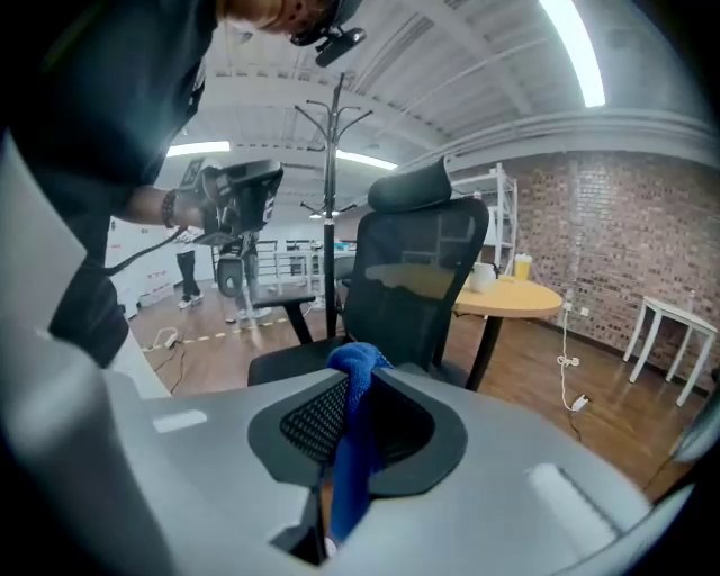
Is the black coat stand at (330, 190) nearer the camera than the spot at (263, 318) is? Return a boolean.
true

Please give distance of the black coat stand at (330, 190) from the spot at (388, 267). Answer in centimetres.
Estimated: 47.1 cm.

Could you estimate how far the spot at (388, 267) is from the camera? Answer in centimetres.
It's 55.9 cm away.

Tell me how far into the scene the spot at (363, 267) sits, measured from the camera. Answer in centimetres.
It's roughly 66.4 cm from the lens.

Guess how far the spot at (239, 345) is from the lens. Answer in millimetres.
I'd say 1299 mm.

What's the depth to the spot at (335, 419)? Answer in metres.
About 0.081 m from the camera.

